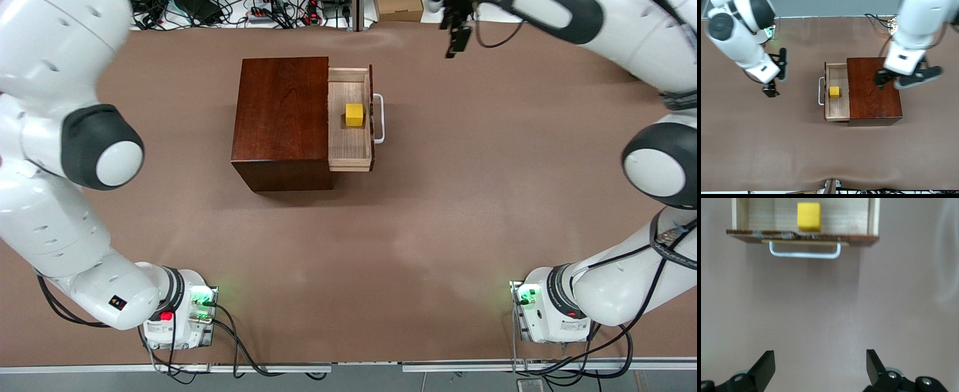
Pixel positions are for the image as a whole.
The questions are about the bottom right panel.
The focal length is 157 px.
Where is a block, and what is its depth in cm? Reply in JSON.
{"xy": [809, 216], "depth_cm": 33.6}
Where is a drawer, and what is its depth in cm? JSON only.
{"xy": [842, 211], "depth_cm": 38.2}
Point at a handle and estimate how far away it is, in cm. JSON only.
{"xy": [805, 254], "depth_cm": 35.6}
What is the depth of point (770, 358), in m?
0.140
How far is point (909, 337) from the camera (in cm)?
50.7
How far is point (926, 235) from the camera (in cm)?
49.4
